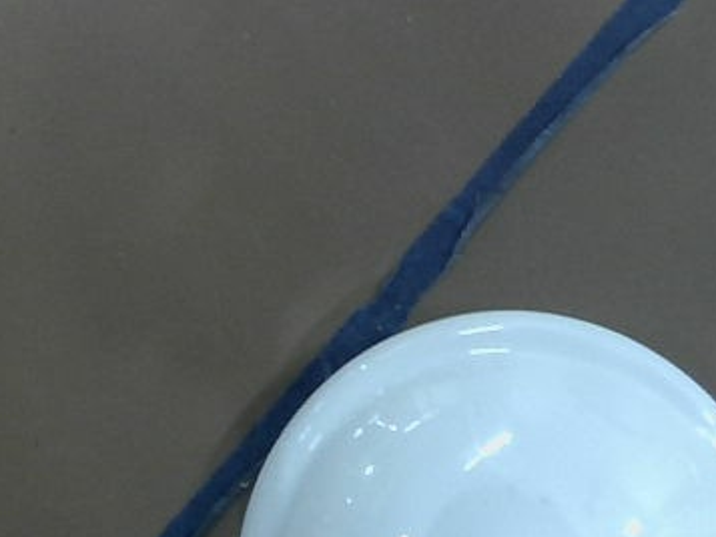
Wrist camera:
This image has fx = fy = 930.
Question: distance from camera to the spot at column 281, row 429? Measure in centimetres. Number only.
Answer: 19

Question: How far into the scene is the spot at column 664, row 285, counting from the camera? Measure in centimetres. Number only.
Answer: 18

Question: what's the real distance the spot at column 406, row 247 to the spot at column 59, row 505
Measure in centimetres. Number only.
Answer: 9

Question: how about the spot at column 65, row 251, is it farther than 40 cm from the camera
Answer yes or no.
Answer: no

Question: depth of the spot at column 17, row 447
Measure in centimetres. Number only.
Answer: 20

Question: distance from camera to the spot at column 291, row 349? Measure in centimetres. Number only.
Answer: 19

